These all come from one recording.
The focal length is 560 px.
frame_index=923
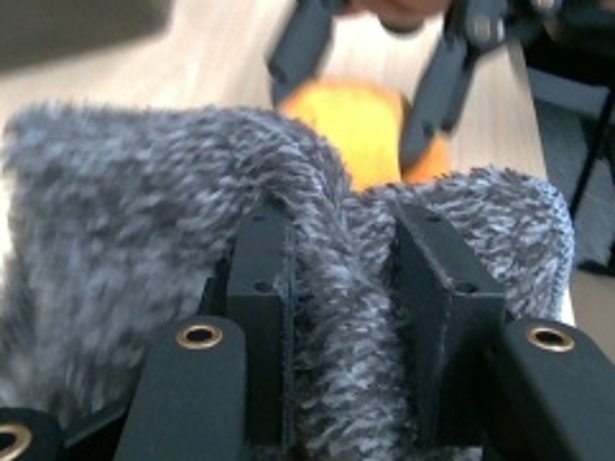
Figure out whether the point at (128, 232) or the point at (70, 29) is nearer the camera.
the point at (128, 232)
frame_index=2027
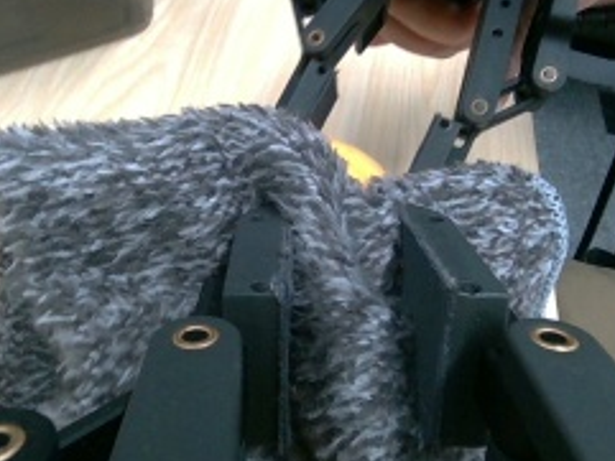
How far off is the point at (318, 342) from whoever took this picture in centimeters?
8.6 centimeters
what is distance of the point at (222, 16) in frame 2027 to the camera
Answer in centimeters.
38.5 centimeters
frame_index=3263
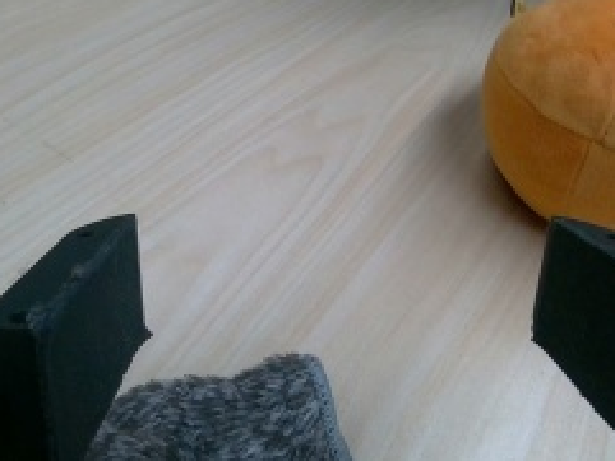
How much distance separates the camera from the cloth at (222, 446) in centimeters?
15.9 centimeters
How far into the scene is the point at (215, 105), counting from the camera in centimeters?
27.9 centimeters
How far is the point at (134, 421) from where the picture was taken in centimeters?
15.2 centimeters
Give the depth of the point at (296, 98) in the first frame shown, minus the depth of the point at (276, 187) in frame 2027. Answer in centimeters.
6.4 centimeters
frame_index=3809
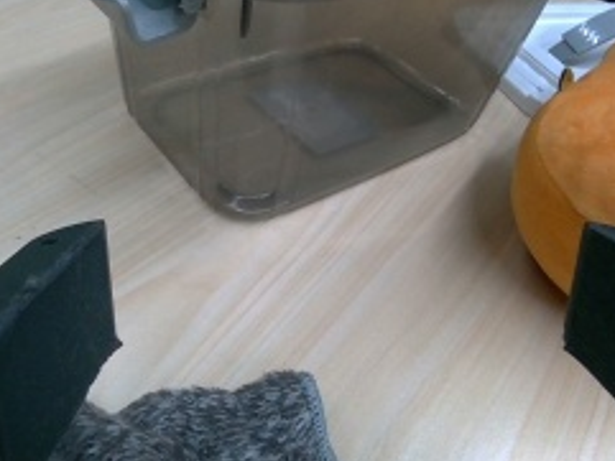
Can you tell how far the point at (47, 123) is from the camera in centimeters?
29.7 centimeters
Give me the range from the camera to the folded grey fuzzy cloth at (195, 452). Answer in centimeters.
17.4 centimeters
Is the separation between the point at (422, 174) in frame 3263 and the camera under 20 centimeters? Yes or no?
no
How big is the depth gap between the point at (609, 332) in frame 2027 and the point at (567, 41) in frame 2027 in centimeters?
20.9 centimeters
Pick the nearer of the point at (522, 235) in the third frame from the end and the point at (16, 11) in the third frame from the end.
the point at (522, 235) in the third frame from the end
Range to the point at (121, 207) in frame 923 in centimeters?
8.0 centimeters
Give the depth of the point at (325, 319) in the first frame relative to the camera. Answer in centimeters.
8.4 centimeters
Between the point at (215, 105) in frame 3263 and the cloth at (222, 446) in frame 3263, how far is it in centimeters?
17.5 centimeters
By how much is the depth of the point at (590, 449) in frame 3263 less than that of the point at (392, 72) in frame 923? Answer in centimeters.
19.0 centimeters
